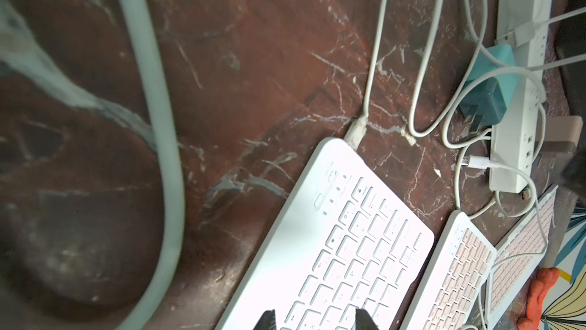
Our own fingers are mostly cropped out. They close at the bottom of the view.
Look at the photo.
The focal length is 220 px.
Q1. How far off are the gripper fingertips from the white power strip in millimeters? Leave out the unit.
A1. 254

